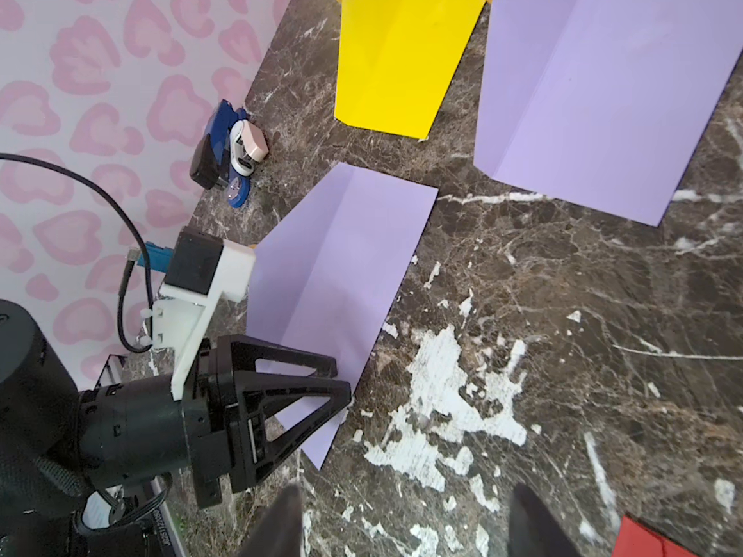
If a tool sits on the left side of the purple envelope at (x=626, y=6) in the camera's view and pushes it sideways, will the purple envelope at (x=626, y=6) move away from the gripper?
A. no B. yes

B.

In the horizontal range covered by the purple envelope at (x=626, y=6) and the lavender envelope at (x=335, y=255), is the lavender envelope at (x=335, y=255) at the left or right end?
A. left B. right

A.

